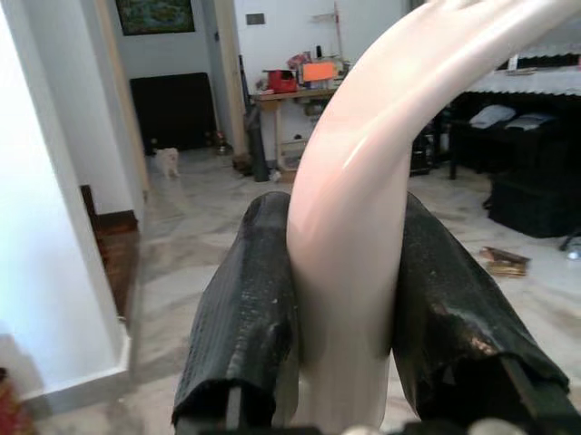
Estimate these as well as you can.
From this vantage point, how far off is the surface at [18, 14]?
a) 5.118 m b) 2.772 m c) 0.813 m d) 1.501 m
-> c)
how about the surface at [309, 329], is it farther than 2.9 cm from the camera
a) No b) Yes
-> b)
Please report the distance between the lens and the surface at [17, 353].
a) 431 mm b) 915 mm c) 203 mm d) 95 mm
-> b)
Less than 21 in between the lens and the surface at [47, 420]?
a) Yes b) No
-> b)
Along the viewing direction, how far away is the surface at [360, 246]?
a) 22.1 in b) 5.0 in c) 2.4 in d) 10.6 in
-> c)
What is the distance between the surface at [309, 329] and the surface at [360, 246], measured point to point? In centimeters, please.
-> 1.9 cm
